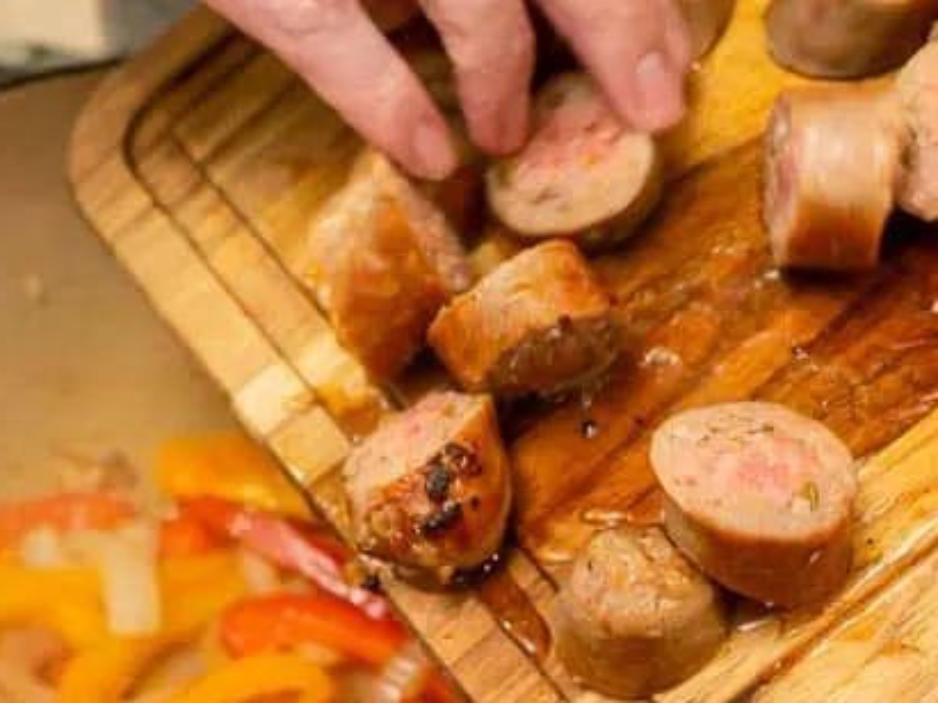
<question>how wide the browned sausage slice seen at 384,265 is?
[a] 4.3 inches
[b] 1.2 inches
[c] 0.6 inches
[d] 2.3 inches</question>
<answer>b</answer>
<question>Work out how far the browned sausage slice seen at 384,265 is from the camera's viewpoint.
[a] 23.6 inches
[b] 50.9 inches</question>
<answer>a</answer>
